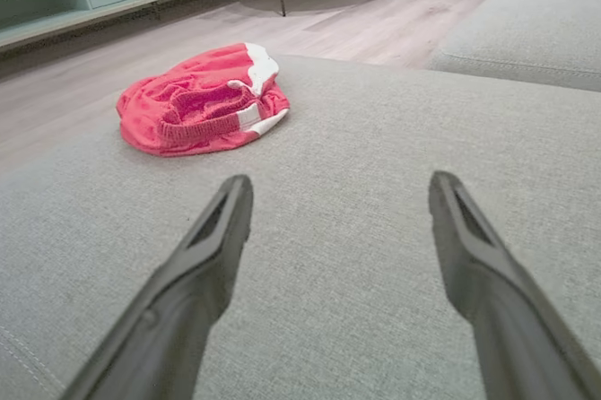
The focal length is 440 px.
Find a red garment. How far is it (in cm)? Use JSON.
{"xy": [167, 109], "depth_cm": 43.2}
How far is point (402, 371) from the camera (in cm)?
21.3
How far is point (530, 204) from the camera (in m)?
0.29
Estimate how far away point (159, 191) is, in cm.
36.0
